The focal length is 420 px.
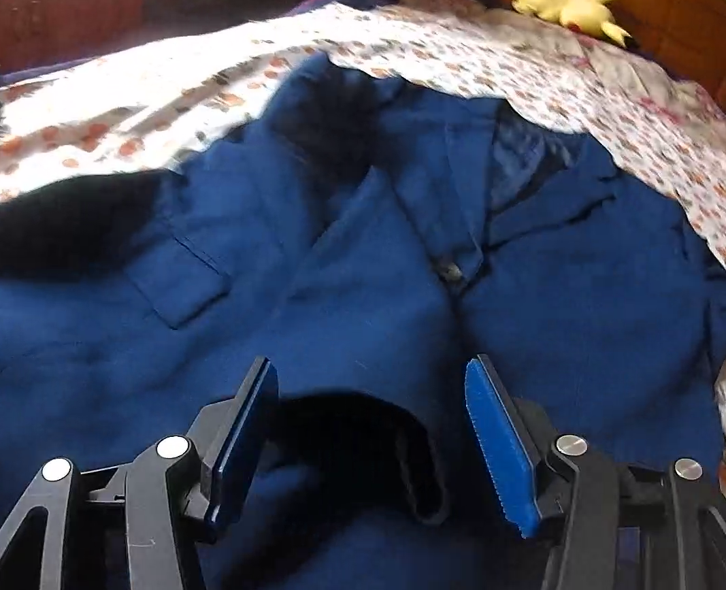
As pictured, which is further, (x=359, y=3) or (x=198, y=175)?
(x=359, y=3)

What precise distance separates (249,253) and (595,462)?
23.6 cm

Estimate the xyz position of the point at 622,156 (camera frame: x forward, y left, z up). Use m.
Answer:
(0.529, -0.402, 0.206)

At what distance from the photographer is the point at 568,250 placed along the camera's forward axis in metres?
0.33

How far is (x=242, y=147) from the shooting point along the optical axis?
346mm

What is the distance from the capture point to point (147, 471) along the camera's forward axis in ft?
0.22

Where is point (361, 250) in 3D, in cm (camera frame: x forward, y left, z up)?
(24.5, 0.1, 2.6)

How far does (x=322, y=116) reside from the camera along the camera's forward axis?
35.5cm

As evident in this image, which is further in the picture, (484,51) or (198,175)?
(484,51)

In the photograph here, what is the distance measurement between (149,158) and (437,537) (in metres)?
0.38

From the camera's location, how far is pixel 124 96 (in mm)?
435

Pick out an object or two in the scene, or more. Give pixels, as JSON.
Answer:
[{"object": "dark cuff", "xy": [374, 410]}]

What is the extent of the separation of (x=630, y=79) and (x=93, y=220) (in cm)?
144.4

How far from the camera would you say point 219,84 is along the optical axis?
17.85 inches

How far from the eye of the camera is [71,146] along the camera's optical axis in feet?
1.10

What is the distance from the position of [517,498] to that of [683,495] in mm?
34

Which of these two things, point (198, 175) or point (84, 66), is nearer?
point (198, 175)

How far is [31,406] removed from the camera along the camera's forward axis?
0.15m
